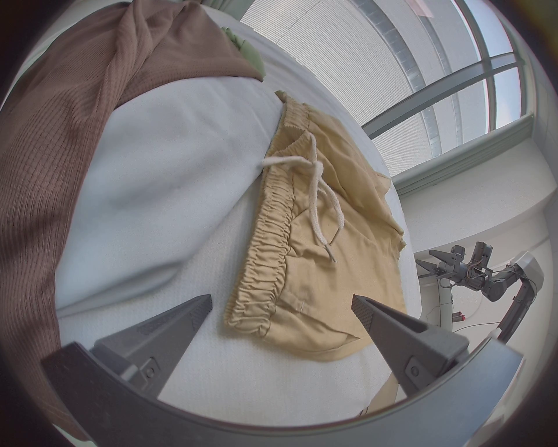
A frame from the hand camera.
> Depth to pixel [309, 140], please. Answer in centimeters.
12.8 cm
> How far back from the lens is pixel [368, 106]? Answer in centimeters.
97.0 cm
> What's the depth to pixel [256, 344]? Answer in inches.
3.3 in
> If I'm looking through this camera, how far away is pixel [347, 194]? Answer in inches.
7.6 in
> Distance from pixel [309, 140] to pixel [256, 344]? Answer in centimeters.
17.0 cm
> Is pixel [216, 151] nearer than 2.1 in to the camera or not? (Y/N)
N
